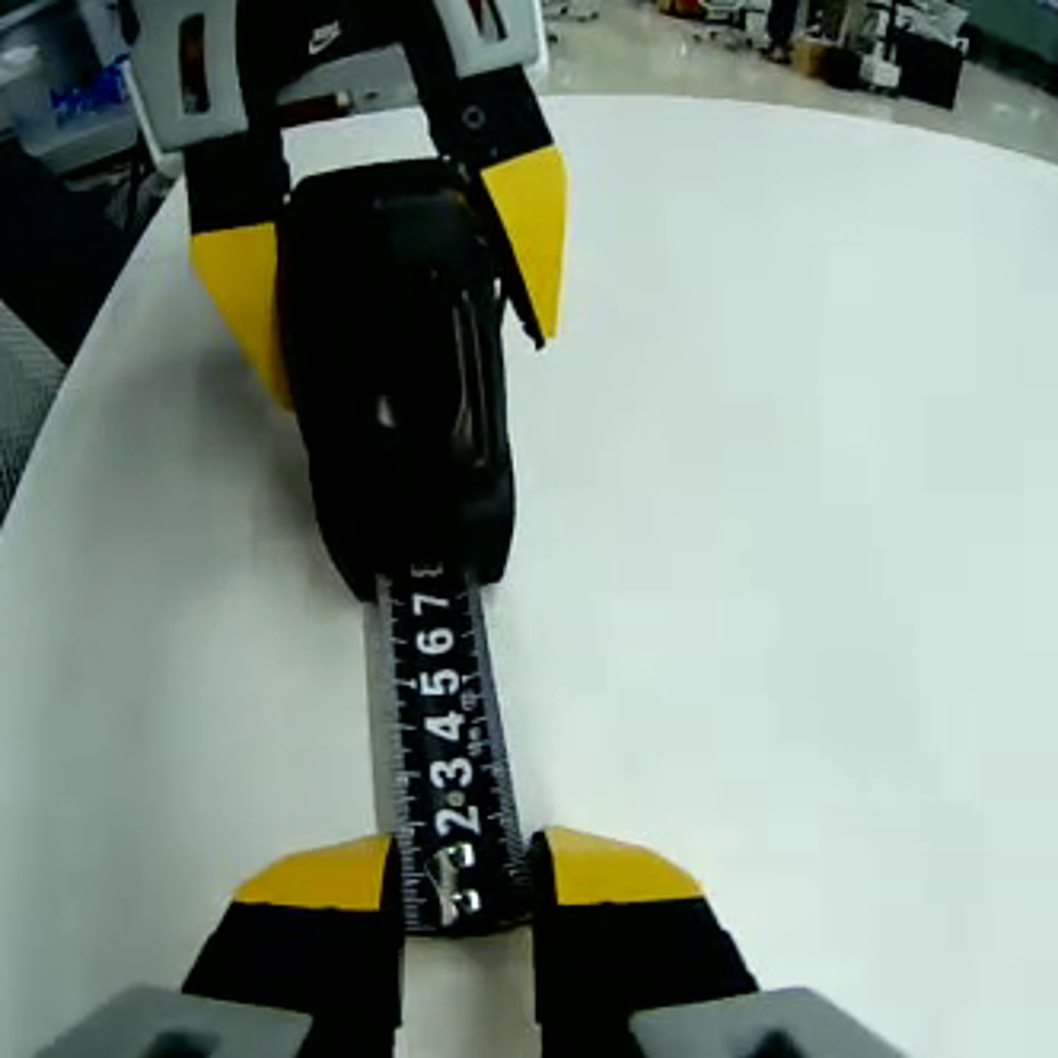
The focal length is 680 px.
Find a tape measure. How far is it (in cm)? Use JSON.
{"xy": [457, 830], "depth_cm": 11.4}
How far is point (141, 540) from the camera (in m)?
0.184
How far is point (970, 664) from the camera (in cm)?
14.1
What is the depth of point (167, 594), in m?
0.171
